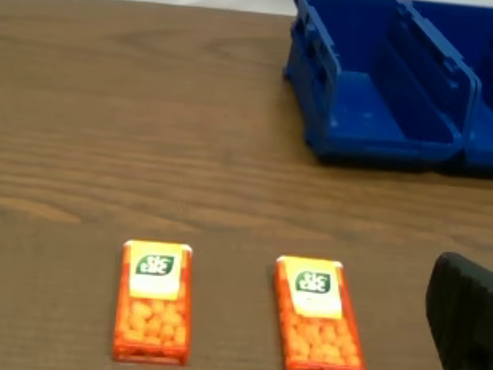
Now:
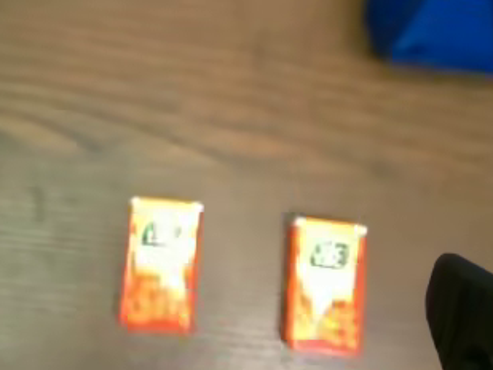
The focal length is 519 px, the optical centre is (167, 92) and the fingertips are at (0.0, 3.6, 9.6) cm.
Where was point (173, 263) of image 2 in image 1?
[166, 289]
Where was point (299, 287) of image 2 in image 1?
[289, 309]
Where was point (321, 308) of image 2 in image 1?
[315, 327]
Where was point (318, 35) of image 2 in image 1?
[273, 153]
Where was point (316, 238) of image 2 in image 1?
[298, 268]
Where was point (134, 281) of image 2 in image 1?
[129, 305]
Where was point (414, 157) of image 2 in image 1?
[373, 227]
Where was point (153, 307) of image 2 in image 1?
[148, 327]
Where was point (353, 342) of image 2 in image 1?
[355, 359]
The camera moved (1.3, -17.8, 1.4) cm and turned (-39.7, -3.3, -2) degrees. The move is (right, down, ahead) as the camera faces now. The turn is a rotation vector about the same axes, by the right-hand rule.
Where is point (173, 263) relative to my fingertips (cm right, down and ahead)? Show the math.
Same point in image 1: (166, 289)
Lens distortion: small
With the camera's turn undone = (166, 289) rotated by (39.7, 3.3, 2) degrees = (197, -85)
Disparity in y = -85 - 263 = -348 px
Pixels from centre = -85 - 92 = -177 px
Depth = (focal length * move down - pixels from centre * move ahead) / disparity = (519 * (-17.8) - (-177) * 1.4) / (-348) = (-9238.2 - (-247.8)) / (-348) = -8990.4 / (-348) = 25.8 cm
Right of the camera = (x - centre x) * depth / focal length = (173 - 167) * 25.8 / 519 = 0.3 cm
Down from the camera = (y - centre y) * depth / focal length = (263 - 92) * 25.8 / 519 = 8.5 cm
From the fingertips = (right, down, depth) - fingertips = (0.3, 8.5, 25.8) - (0.0, 3.6, 9.6) = (0.3, 4.9, 16.2) cm
Between the fingers? no
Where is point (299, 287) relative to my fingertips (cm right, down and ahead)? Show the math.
Same point in image 1: (289, 309)
Lens distortion: small
With the camera's turn undone = (289, 309) rotated by (39.7, 3.3, 2) degrees = (316, -62)
Disparity in y = -62 - 287 = -349 px
Pixels from centre = -62 - 92 = -154 px
Depth = (focal length * move down - pixels from centre * move ahead) / disparity = (519 * (-17.8) - (-154) * 1.4) / (-349) = (-9238.2 - (-215.6)) / (-349) = -9022.6 / (-349) = 25.9 cm
Right of the camera = (x - centre x) * depth / focal length = (299 - 167) * 25.9 / 519 = 6.6 cm
Down from the camera = (y - centre y) * depth / focal length = (287 - 92) * 25.9 / 519 = 9.7 cm
From the fingertips = (right, down, depth) - fingertips = (6.6, 9.7, 25.9) - (0.0, 3.6, 9.6) = (6.6, 6.1, 16.3) cm
Between the fingers? no
